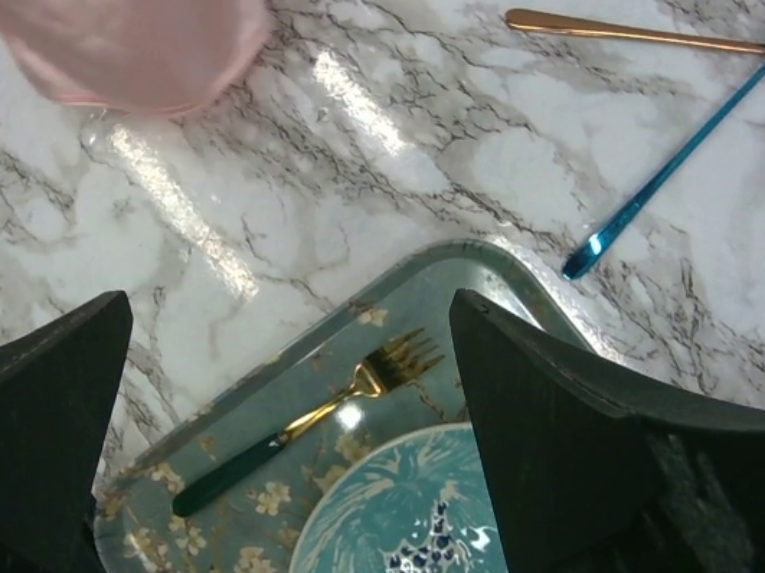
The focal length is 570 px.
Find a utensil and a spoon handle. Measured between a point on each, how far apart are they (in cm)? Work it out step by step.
Utensil: at (401, 360), depth ≈ 31.9 cm
Spoon handle: at (526, 19), depth ≈ 31.5 cm
Offset in the image plane ≈ 20.4 cm
Depth offset = 31.9 − 31.5 = 0.4 cm
Total distance = √(offset in the image plane² + depth offset²) = √(20.4² + 0.4²) = 20.4 cm
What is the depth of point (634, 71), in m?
0.30
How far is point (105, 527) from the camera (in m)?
0.35
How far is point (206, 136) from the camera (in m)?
0.35
